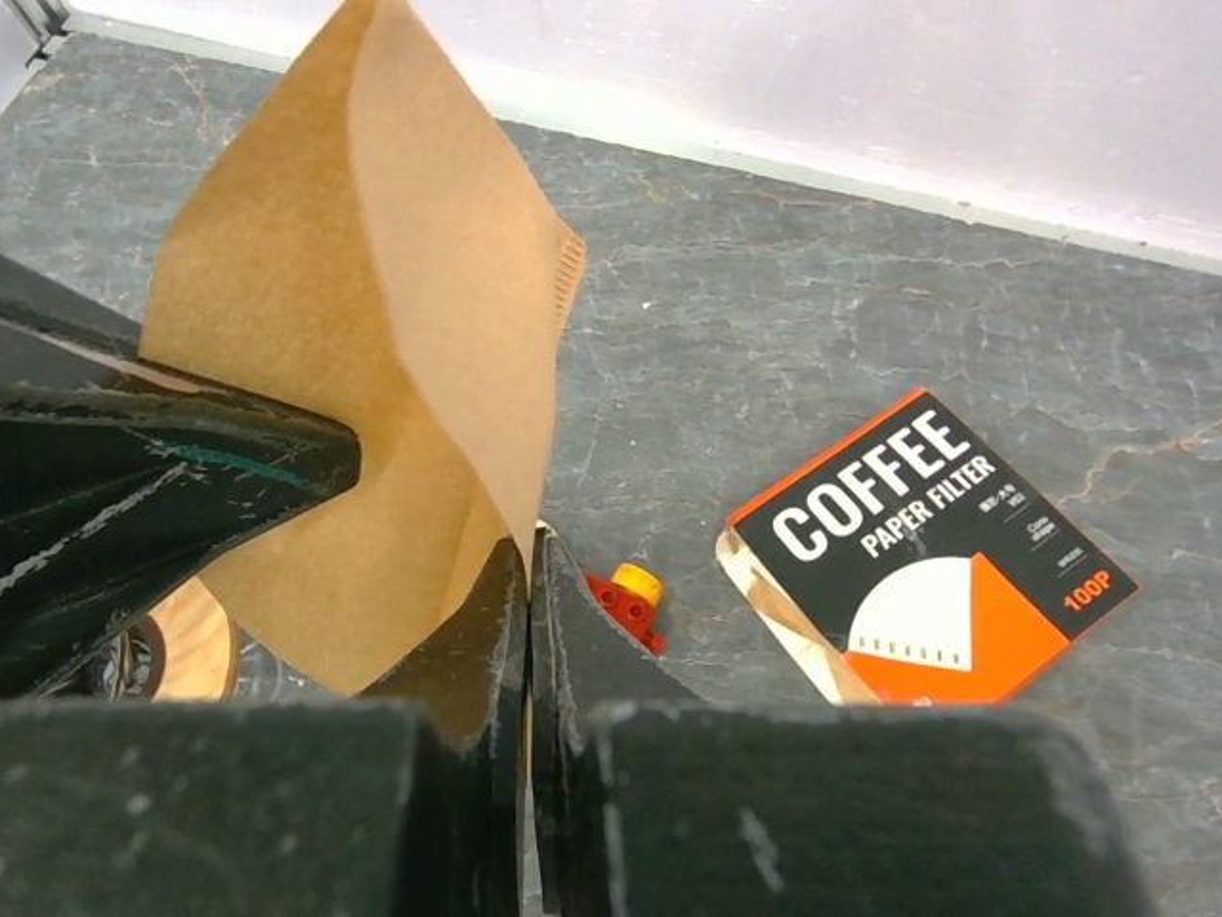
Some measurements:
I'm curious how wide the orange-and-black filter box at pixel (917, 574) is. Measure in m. roughly 0.141 m
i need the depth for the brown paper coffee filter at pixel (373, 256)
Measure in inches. roughly 4.4 in
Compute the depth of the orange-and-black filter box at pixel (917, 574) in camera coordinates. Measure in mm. roughly 382 mm
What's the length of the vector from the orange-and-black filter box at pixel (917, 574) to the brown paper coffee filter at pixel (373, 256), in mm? roughly 344 mm
